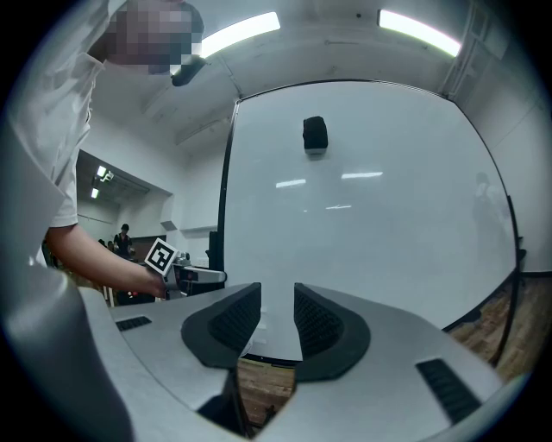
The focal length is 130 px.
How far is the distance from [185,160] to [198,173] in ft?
1.96

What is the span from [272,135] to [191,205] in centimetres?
236.7

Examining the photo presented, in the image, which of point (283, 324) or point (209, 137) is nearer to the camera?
point (283, 324)

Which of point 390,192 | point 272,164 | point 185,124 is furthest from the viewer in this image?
point 185,124

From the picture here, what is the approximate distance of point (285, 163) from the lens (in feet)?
0.99

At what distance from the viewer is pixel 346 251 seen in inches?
8.87

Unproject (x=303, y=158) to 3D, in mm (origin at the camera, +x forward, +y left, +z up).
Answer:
(295, -62, 146)

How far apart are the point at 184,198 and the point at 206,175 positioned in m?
0.67

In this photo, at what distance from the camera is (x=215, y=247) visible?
0.966ft

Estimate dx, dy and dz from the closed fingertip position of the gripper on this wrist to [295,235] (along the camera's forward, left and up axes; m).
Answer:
(0.150, -0.043, 0.021)

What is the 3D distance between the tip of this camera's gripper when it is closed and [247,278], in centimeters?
18.0

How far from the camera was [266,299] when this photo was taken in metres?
0.24

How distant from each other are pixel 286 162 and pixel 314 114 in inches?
7.88

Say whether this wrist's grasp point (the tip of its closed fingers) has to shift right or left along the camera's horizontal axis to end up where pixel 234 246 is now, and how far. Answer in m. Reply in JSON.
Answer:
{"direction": "left", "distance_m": 0.090}

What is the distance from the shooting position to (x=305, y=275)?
0.765ft

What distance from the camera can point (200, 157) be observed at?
2.35 metres

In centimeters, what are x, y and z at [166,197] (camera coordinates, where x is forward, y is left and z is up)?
(212.2, 218.5, 43.2)

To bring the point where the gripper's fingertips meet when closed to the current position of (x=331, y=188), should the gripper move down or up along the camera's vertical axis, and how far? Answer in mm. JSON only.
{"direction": "up", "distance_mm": 117}

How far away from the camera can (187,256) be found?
0.963 ft

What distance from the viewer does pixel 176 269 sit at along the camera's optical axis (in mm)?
228

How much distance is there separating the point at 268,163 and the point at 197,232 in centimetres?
219.2

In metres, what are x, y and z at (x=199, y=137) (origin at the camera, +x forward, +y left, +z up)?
(2.053, 1.486, 1.560)

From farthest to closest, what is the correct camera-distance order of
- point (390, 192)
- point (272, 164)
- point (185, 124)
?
point (185, 124) → point (272, 164) → point (390, 192)

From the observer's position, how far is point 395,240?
0.670ft

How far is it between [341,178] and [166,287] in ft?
1.45
